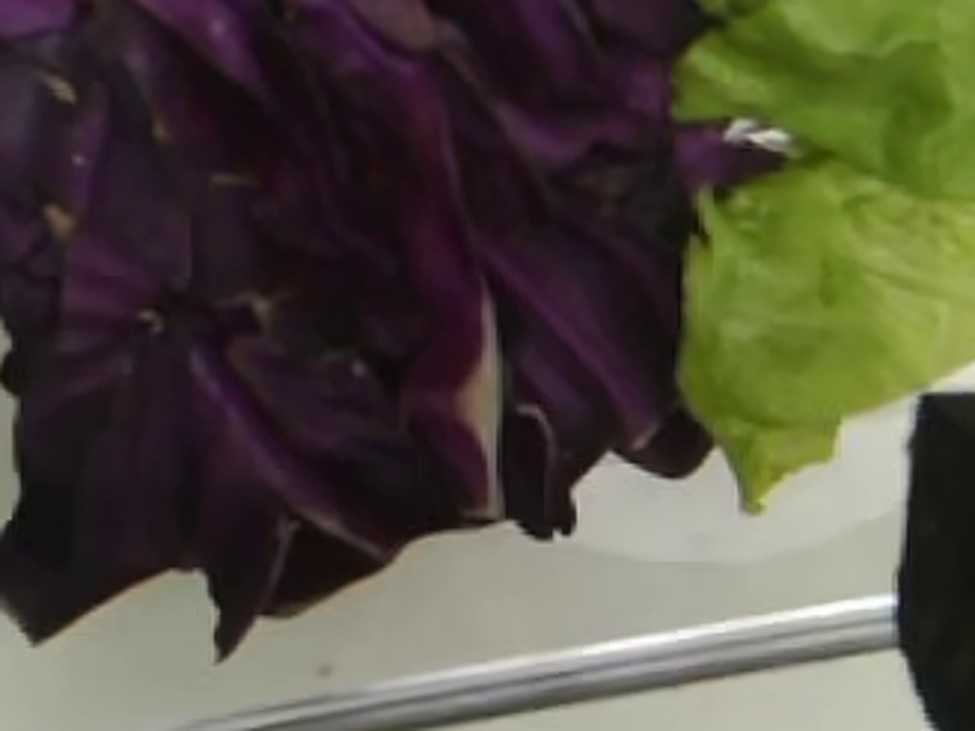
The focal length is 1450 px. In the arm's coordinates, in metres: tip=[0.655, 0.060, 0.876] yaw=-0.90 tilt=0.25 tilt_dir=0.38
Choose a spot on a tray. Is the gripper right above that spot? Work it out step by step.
Tray: pixel (494, 622)
Going straight down, the gripper lands at: (363, 322)
Error right in the image ≈ 0.020 m
Error up in the image ≈ -0.049 m
Image right, in the arm's axes = (cos(yaw), sin(yaw)) = (cos(-0.90), sin(-0.90)) = (0.622, -0.783)
Image up, in the arm's axes = (-sin(yaw), cos(yaw)) = (0.783, 0.622)
Move = error right · image right + error up · image up = 0.020 · (0.622, -0.783) + (-0.049) · (0.783, 0.622) = (-0.026, -0.046) m
Goal = tip + move = (0.655, 0.060) + (-0.026, -0.046) = (0.629, 0.014) m
Length of the move = √((-0.026)² + (-0.046)²) = 0.053 m
Lined up (within 0.02 m)? 0.053 ≥ 0.02, so no
